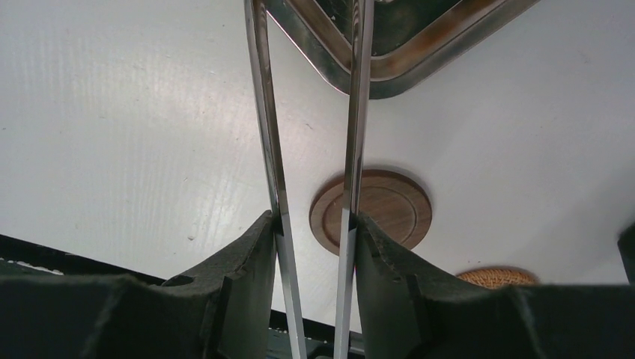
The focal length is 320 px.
<question>Tell me how far into the scene the surface at (16, 242) sits, measured from the camera. (Unit: centimetres)</question>
<answer>28.4 cm</answer>
<question>Compute the depth of the surface at (383, 129) in camera coordinates. (Unit: centimetres)</question>
<answer>20.0 cm</answer>
<question>Quick one: depth of the surface at (122, 16) (centimetres)?</question>
<answer>16.8 cm</answer>
